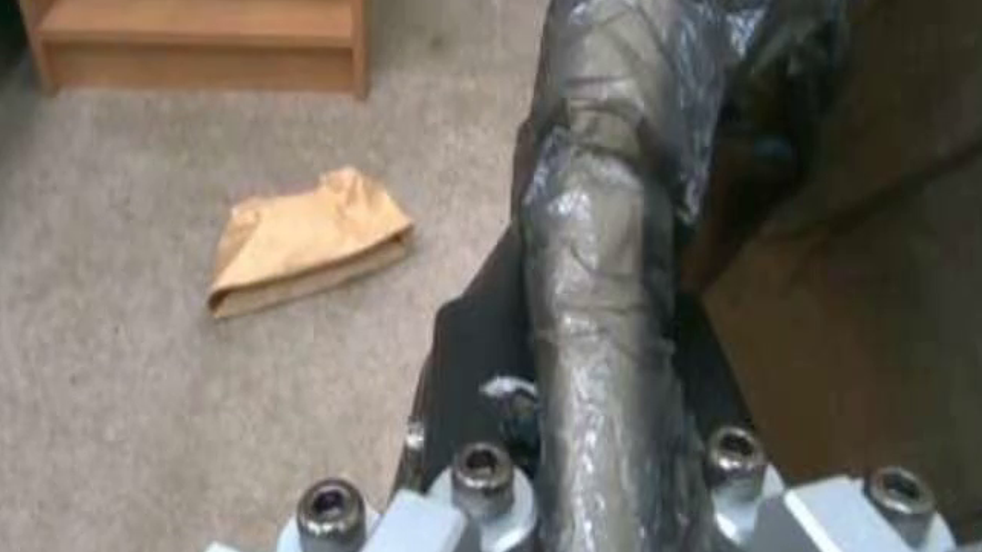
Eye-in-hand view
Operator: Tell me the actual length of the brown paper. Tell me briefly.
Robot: The estimated length of the brown paper is 7.0 inches.
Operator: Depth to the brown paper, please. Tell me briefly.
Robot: The brown paper is at a depth of 27.7 inches.
